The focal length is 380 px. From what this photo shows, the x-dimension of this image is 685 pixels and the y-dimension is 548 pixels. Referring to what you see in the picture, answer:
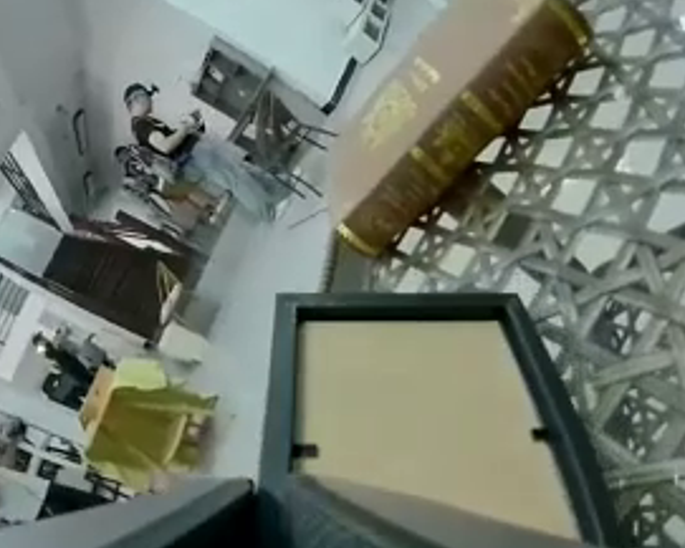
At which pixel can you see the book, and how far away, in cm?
[461, 112], 22.7 cm

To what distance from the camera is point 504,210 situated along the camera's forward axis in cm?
22.9

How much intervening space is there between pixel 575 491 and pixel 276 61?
3.61 m

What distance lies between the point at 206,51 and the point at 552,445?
12.563 feet

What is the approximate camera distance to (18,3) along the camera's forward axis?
1957 millimetres

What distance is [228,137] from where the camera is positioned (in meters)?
3.60

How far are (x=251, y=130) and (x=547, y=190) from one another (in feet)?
11.42

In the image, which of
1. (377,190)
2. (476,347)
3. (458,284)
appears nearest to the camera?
(476,347)

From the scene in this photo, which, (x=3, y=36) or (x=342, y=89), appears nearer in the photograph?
(x=3, y=36)

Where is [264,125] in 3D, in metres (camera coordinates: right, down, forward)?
(-0.540, -1.085, 2.611)

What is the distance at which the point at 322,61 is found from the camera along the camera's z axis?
10.957 feet

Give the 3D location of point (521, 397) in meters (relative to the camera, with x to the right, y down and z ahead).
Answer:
(0.066, 0.044, 0.133)

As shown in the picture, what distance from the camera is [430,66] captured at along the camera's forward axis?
0.883 ft

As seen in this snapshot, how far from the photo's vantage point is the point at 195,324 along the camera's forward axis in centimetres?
333.8

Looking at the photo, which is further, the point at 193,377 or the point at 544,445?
the point at 193,377

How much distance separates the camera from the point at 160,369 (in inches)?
72.48

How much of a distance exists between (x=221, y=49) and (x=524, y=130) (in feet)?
11.38

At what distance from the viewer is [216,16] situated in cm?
282.7
